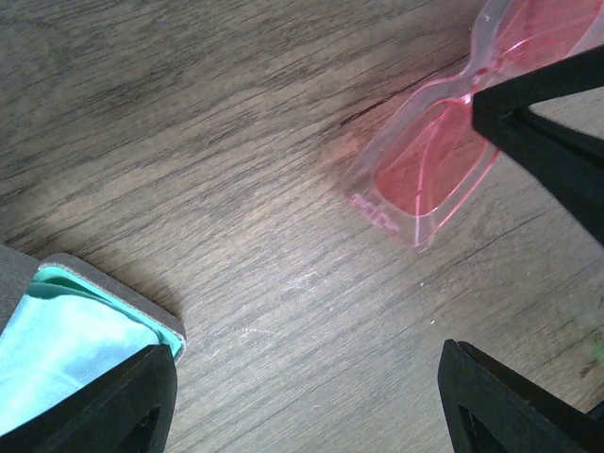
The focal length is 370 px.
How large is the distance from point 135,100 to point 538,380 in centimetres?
31.3

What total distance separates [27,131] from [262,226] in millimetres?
97

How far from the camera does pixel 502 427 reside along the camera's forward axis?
0.216 ft

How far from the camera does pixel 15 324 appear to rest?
0.134 meters

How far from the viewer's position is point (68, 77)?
5.30 inches

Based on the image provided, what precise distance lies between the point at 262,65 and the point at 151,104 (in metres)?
0.048

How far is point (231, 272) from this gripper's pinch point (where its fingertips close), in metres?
0.088

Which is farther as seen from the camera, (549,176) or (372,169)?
(372,169)

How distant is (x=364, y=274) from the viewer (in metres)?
0.197

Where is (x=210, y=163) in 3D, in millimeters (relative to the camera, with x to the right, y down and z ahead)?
(-41, -28, 158)

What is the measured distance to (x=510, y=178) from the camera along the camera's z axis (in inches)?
8.28

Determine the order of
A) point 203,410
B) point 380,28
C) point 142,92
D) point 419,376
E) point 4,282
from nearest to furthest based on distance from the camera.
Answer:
point 4,282 → point 142,92 → point 380,28 → point 203,410 → point 419,376

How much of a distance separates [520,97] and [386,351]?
0.494 feet

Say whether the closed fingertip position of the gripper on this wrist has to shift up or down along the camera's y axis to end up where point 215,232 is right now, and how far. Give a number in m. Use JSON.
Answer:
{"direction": "up", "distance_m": 0.033}

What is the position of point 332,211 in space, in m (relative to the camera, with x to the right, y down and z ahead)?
(0.013, -0.009, 0.182)

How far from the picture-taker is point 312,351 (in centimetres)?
20.0

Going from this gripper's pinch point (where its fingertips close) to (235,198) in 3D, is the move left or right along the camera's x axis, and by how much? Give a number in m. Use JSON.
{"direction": "left", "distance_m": 0.032}

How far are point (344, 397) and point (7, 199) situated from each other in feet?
0.626

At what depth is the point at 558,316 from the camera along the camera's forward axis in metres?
0.255

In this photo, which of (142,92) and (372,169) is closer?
(142,92)

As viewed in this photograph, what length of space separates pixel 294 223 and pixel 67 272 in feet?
0.311

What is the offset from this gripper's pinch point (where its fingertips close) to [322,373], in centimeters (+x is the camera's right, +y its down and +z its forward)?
(0.9, 4.5, 11.0)

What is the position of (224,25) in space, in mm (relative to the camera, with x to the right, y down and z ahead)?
(-33, -81, 146)

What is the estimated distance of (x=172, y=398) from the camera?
9.4 centimetres

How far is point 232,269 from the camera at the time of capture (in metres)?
0.173

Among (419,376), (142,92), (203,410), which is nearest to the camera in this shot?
(142,92)

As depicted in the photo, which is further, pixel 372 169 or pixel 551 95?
pixel 372 169
